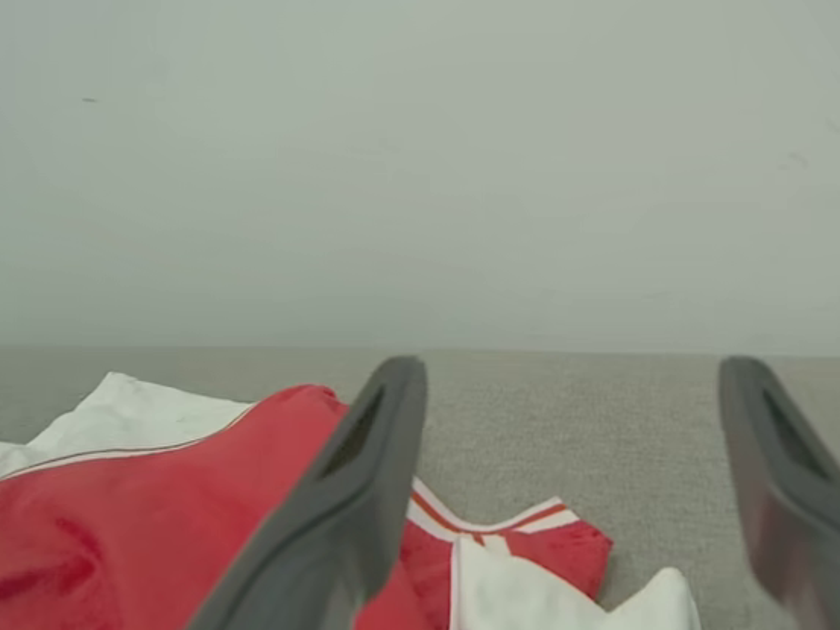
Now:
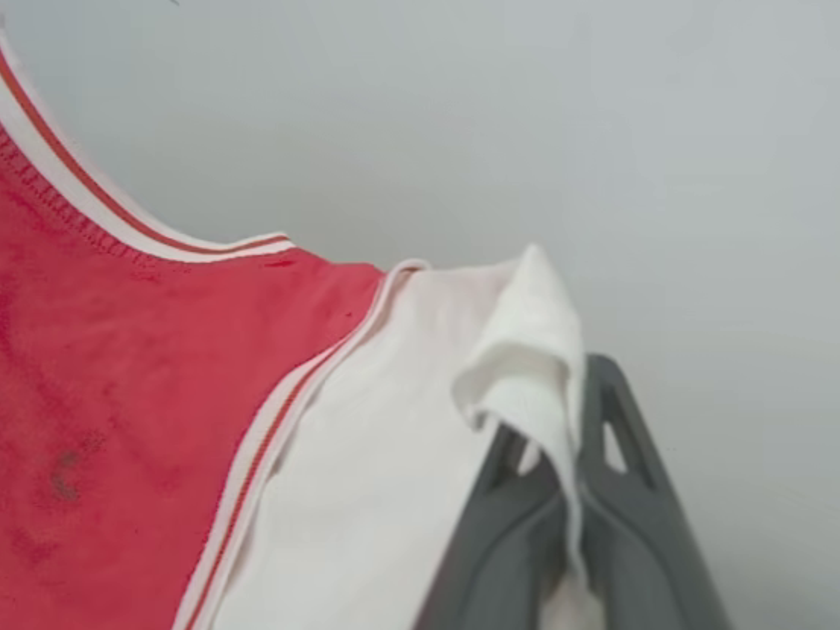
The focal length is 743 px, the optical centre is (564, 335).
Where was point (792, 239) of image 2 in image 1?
[719, 87]
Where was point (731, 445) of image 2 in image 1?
[740, 286]
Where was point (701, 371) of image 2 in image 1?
[691, 232]
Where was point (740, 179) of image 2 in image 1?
[662, 58]
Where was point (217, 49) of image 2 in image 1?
[193, 138]
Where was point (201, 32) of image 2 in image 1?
[173, 130]
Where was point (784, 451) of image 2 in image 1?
[783, 270]
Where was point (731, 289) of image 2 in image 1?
[689, 150]
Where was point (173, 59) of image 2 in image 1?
[154, 164]
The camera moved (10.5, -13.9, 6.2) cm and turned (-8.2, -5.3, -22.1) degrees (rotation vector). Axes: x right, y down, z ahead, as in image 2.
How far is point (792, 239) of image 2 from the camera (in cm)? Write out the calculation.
Same point in image 1: (719, 87)
Lens distortion: small
Corrected for the turn = (719, 87) rotated by (8.2, 5.3, 22.1) degrees = (913, 54)
Shift in y = 54 − 239 = -185 px
Pixels from centre = 54 − 335 = -281 px
Depth = (focal length × move down − pixels from centre × move ahead) / shift = (743 × (-13.9) − (-281) × 6.2) / (-185) = (-10327.7 − (-1742.2)) / (-185) = -8585.5 / (-185) = 46.4 cm
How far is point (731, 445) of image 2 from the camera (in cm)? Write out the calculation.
Same point in image 1: (740, 286)
Lens distortion: small
Corrected for the turn = (740, 286) rotated by (8.2, 5.3, 22.1) degrees = (842, 264)
Shift in y = 264 − 445 = -181 px
Pixels from centre = 264 − 335 = -71 px
Depth = (focal length × move down − pixels from centre × move ahead) / shift = (743 × (-13.9) − (-71) × 6.2) / (-181) = (-10327.7 − (-440.2)) / (-181) = -9887.5 / (-181) = 54.6 cm
